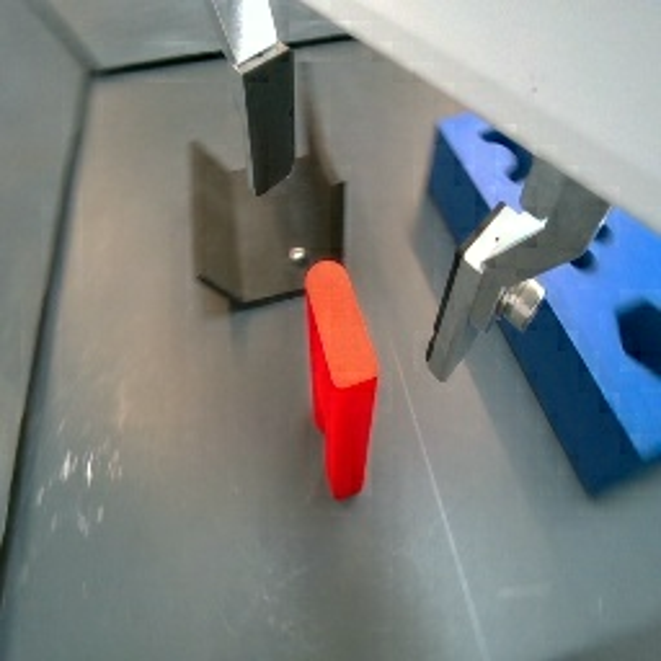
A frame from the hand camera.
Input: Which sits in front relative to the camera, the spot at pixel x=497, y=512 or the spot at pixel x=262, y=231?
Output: It's the spot at pixel x=497, y=512.
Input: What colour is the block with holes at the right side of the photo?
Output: Blue
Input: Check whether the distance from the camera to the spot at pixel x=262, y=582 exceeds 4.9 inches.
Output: yep
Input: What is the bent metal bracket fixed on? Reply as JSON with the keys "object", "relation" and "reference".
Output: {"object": "bent metal bracket", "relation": "on", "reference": "grey metal surface"}
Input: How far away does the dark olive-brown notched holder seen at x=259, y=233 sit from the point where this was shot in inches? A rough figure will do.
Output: Roughly 13 inches from the viewpoint.
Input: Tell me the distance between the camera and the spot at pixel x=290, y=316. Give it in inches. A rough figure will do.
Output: 12 inches.
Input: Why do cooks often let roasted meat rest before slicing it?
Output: Resting helps the meat keep more of its juices when it is cut.
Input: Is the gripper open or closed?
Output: The gripper is open, with its two fingers spread apart.
